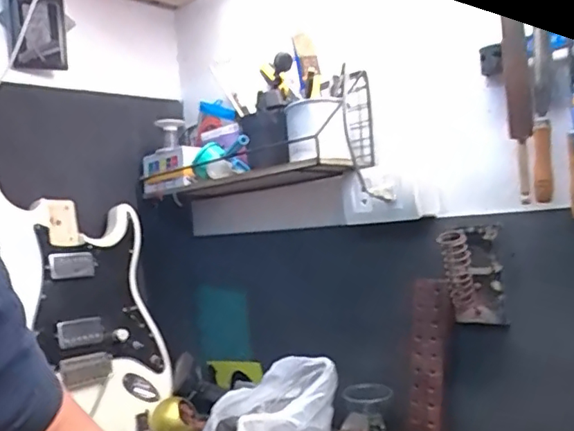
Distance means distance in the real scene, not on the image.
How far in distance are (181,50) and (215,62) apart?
5.09 inches

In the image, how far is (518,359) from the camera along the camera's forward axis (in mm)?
683

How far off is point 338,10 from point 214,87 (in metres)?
0.34

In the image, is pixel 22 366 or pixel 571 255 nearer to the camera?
pixel 22 366

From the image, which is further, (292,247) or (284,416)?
(292,247)

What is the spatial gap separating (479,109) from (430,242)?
169 mm

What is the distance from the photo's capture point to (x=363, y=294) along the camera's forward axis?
841 mm

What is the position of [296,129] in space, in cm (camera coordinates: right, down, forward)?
(1.3, -11.9, 75.5)

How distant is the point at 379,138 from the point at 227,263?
0.36 metres

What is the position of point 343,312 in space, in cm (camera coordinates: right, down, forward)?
(9.2, 15.8, 88.6)

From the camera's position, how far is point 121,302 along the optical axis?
91.4 centimetres

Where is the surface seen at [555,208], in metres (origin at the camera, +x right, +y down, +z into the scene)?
(0.303, -0.007, 0.608)

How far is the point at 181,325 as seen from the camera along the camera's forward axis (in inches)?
43.16

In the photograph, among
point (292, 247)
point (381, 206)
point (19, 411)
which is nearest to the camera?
point (19, 411)

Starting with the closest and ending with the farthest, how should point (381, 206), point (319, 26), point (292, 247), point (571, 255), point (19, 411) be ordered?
point (19, 411)
point (571, 255)
point (381, 206)
point (319, 26)
point (292, 247)

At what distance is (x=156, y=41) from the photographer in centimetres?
111.6

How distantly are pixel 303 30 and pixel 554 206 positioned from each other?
476mm

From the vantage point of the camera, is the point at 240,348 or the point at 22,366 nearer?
the point at 22,366

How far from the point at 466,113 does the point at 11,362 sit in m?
0.57

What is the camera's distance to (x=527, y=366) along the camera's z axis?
2.226 feet

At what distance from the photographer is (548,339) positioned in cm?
65.6

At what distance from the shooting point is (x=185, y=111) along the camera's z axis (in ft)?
3.61

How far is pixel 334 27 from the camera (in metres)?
0.79
